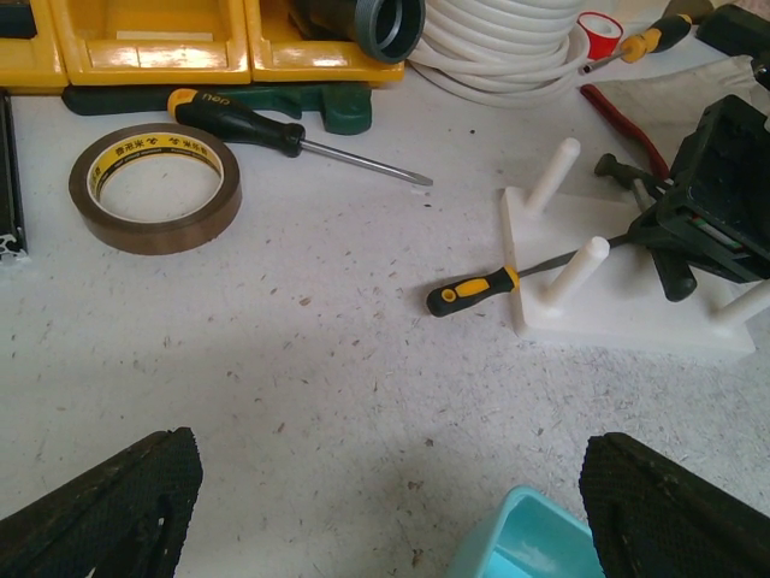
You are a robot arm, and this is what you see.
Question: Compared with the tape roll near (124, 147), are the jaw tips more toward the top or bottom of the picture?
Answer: bottom

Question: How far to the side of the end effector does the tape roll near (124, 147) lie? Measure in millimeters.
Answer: 180 millimeters left

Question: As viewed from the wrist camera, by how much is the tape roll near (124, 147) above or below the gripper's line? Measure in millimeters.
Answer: 27 millimeters up

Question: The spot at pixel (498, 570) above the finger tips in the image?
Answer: no

